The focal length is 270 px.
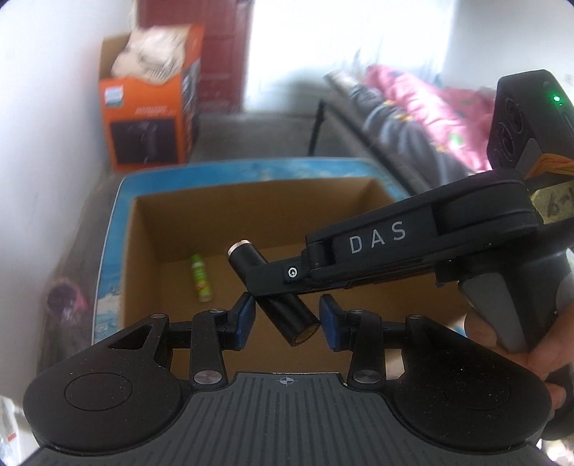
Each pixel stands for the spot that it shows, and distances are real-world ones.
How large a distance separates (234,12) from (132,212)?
1820 millimetres

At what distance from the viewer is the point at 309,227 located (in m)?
0.373

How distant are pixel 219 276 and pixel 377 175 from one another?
42.4 centimetres

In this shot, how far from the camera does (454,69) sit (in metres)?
1.721

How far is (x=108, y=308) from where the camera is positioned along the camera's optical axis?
0.879ft

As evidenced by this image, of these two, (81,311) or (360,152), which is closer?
(81,311)

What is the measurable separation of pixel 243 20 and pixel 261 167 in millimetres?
1572

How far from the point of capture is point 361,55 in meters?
1.670

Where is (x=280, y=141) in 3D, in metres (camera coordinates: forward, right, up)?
(1.630, -0.051, 0.602)

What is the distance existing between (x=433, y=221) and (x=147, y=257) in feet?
0.942

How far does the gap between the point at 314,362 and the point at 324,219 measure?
19.0 centimetres

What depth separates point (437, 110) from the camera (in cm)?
73.8

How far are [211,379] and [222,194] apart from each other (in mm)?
252

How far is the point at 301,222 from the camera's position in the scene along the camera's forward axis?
0.360 m

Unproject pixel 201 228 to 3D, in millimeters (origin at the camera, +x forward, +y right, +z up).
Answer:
(313, -105, 11)

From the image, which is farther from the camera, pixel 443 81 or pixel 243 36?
pixel 443 81

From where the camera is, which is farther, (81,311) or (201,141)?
(201,141)

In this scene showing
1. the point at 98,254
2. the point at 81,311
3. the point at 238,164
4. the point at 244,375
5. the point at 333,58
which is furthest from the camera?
the point at 333,58

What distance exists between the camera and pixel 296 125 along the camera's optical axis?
6.084 ft

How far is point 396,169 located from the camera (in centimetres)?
70.8

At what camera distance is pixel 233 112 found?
1.865 metres

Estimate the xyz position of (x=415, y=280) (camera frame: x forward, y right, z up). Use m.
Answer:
(0.294, 0.153, -0.052)

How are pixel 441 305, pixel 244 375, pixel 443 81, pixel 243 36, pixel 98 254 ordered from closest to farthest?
pixel 244 375 → pixel 441 305 → pixel 98 254 → pixel 243 36 → pixel 443 81
